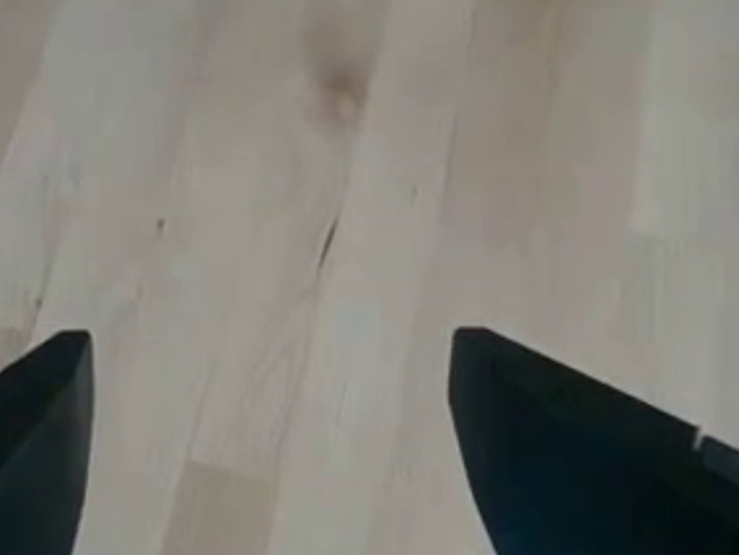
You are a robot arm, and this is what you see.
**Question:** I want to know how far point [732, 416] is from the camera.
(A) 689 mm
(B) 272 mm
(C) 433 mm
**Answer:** C

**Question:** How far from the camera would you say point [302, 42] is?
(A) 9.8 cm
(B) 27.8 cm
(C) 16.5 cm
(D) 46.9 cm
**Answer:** D

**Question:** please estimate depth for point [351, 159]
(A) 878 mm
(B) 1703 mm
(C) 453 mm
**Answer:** C

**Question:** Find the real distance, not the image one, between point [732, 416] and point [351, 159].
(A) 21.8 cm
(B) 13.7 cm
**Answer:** A

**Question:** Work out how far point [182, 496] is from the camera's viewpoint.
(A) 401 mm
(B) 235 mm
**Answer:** A

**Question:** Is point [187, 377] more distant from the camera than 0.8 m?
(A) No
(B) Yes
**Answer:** A

